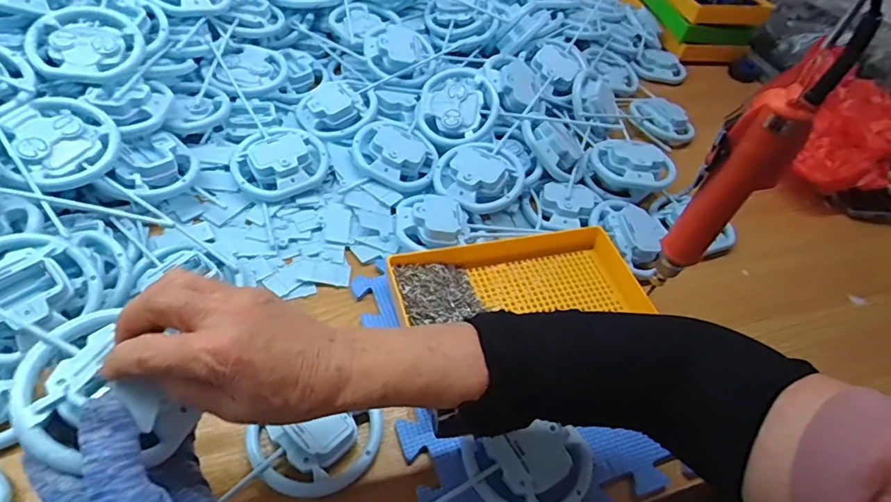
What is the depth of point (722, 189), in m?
0.395
